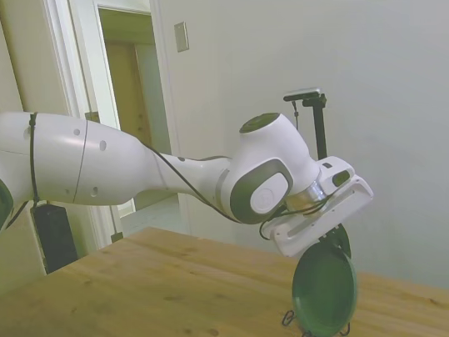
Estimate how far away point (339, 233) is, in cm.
61.4
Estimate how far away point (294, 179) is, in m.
0.520
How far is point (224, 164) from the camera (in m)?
0.547
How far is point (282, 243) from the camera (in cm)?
59.4
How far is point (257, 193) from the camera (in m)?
0.481
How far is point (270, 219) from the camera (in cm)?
58.5
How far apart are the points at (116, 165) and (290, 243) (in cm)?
35.8
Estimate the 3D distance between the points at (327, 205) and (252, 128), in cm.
20.9
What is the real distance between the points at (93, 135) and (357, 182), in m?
0.440
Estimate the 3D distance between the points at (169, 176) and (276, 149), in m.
0.179
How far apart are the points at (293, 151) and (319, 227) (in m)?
0.172
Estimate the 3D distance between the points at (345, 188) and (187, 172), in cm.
27.6
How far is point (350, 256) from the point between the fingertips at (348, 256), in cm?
1.4
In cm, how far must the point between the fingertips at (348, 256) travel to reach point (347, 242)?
4.5
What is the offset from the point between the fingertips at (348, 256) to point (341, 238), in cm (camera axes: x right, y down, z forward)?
-3.0, -4.2, -3.4
